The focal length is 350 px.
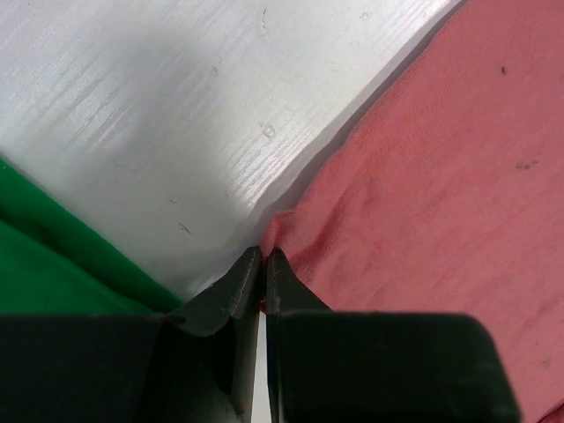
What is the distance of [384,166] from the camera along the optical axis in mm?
152

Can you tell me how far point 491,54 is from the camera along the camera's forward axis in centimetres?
14.8

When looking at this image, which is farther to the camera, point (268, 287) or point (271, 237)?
point (271, 237)

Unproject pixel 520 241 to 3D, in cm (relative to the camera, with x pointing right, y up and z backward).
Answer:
(14.0, -1.4, -19.7)

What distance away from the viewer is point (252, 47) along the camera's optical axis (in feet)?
0.39

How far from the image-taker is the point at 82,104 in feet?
0.36

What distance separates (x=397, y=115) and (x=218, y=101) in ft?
0.24

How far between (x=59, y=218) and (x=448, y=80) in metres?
0.16

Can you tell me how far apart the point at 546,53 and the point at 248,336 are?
0.18 meters

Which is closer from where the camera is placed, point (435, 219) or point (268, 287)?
point (268, 287)

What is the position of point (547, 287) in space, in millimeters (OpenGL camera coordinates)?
(173, -45, -219)

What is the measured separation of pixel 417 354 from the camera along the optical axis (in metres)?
0.03

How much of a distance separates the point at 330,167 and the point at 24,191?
0.11 meters

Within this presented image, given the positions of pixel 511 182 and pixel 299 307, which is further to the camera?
pixel 511 182

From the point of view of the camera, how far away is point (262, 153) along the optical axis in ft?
0.44

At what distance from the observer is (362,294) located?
17.3cm

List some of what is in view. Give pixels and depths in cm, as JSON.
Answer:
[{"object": "green t-shirt", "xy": [52, 264], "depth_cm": 10.8}]

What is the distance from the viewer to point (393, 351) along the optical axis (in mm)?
33
